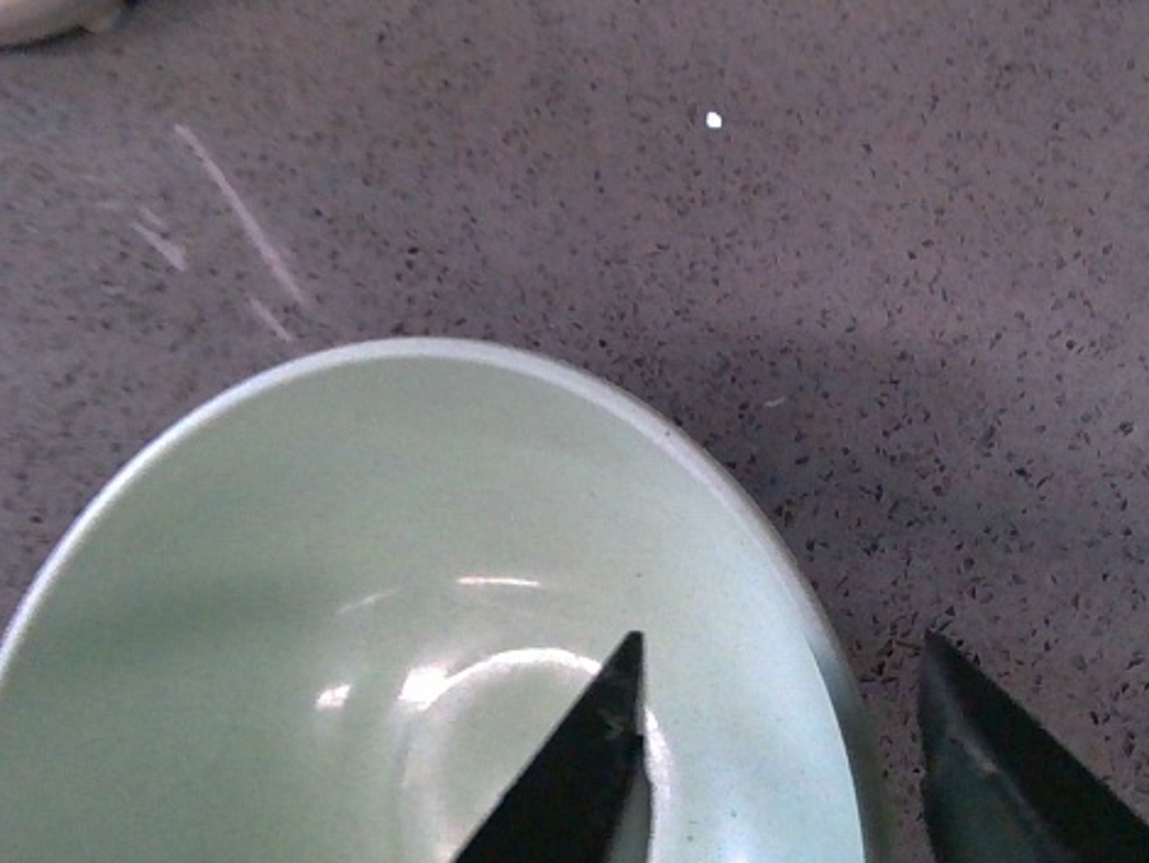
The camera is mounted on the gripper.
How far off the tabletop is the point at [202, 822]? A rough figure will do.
30 millimeters

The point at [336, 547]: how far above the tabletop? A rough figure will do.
39 millimeters

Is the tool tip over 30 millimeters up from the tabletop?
yep

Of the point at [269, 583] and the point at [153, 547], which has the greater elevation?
the point at [153, 547]

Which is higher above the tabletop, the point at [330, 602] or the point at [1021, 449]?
the point at [330, 602]

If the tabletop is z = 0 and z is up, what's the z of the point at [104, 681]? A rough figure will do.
55 millimeters

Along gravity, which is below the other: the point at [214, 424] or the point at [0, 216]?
the point at [0, 216]

